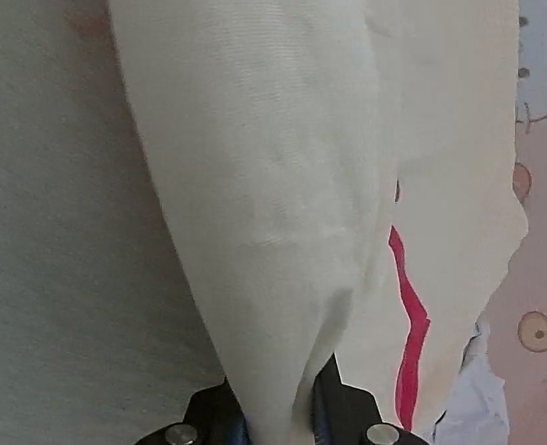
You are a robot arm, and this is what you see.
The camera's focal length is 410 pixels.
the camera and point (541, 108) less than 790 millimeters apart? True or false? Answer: True
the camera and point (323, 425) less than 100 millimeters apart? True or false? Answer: True
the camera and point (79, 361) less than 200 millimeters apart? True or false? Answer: True
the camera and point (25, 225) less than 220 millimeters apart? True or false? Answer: True
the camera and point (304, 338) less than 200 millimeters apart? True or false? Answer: True
